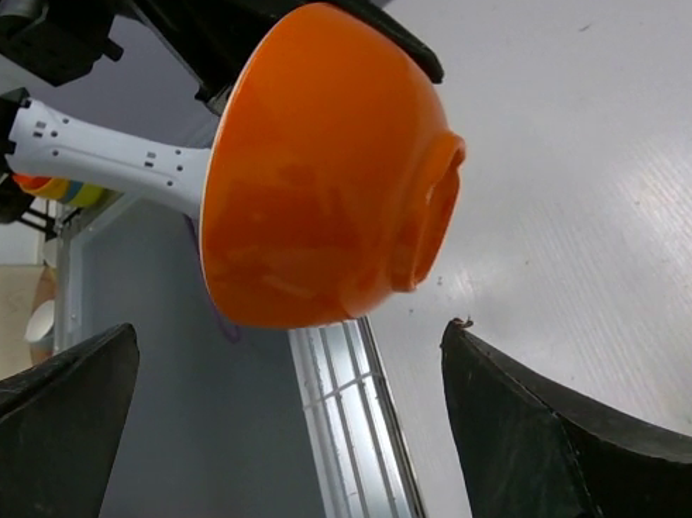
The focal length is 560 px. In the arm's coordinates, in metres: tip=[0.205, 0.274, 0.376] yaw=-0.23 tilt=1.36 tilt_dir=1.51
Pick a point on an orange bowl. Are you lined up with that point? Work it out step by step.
Orange bowl: pixel (330, 187)
Spot straight below the gripper: (600, 456)
Gap right in the picture ≈ 0.017 m (measured parallel to the ground, though from here the point appears left of the landing spot)
Gap up in the picture ≈ 0.039 m
Picture right, in the arm's axes = (cos(yaw), sin(yaw)) = (cos(-0.23), sin(-0.23)) = (0.974, -0.228)
Picture up, in the arm's axes = (-sin(yaw), cos(yaw)) = (0.228, 0.974)
Move = gap right × picture right + gap up × picture up = 0.017 × (0.974, -0.228) + 0.039 × (0.228, 0.974) = (0.025, 0.034) m
Goal = tip + move = (0.205, 0.274) + (0.025, 0.034) = (0.230, 0.308) m
Distance to move = √(0.025² + 0.034²) = 0.042 m
Lined up (within 0.02 m)? 0.042 ≥ 0.02, so no
